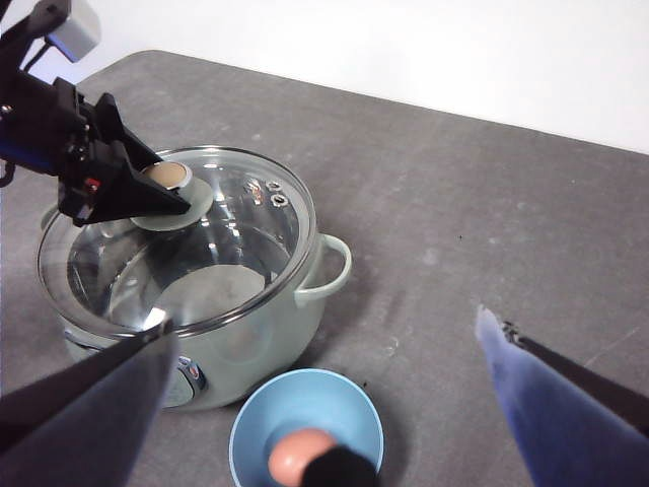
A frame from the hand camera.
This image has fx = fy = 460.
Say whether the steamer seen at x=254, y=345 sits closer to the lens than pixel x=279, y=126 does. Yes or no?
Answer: yes
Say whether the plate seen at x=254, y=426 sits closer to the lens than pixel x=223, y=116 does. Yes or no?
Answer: yes
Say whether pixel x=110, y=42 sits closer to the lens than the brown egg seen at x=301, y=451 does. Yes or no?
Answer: no
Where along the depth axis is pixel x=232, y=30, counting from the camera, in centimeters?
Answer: It's 89.1 cm away.
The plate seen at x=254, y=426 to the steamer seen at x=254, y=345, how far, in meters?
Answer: Best guess: 0.071 m.
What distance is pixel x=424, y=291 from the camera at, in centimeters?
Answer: The camera is 53.2 cm from pixel x=424, y=291.
